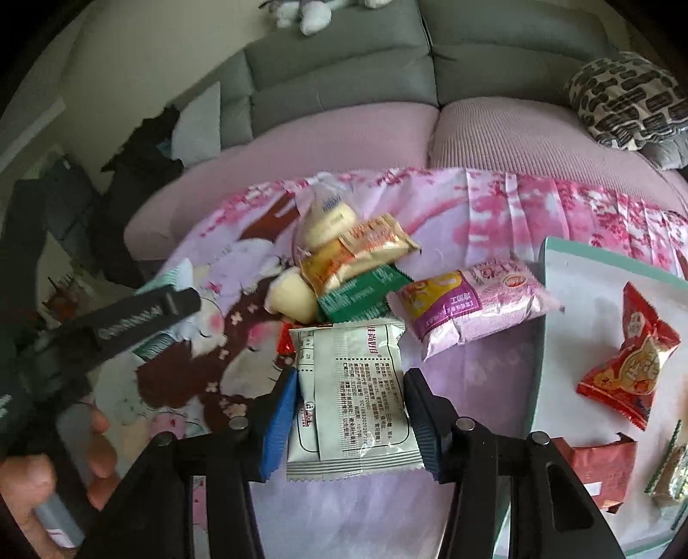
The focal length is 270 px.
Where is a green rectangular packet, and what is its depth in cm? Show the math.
Pixel: (359, 299)
Opposite edges: (327, 316), (409, 277)
Size in pixels = sqrt((409 - 327)**2 + (316 - 277)**2) = 91 px
Actual size ~ 6.9 cm
Distance from the camera = focal length * actual size / size in pixels = 270 * 6.9 / 91 = 20.5 cm
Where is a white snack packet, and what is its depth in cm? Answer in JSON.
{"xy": [359, 431], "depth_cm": 10.2}
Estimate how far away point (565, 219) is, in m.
0.202
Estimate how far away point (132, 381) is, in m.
0.236
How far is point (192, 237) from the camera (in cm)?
40.0
